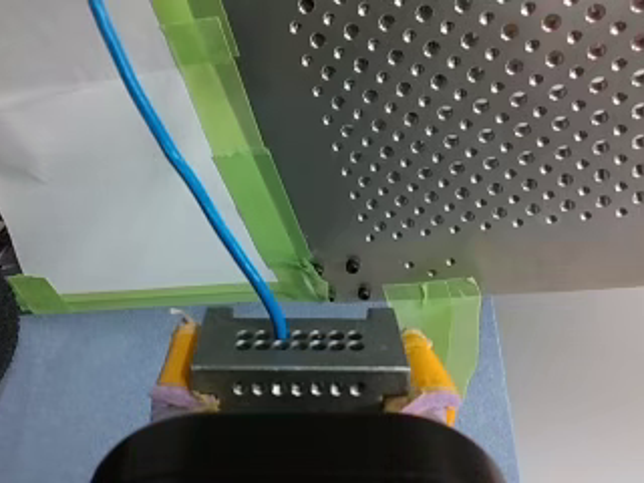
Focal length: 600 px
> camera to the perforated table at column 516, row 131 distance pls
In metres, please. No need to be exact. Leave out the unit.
0.37
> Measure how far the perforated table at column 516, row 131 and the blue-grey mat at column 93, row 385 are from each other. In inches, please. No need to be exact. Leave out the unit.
22
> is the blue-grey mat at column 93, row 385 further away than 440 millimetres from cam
yes
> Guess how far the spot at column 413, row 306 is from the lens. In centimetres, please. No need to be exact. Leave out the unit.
48
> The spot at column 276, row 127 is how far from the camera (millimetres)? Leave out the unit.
394
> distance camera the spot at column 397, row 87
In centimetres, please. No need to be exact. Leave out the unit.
36
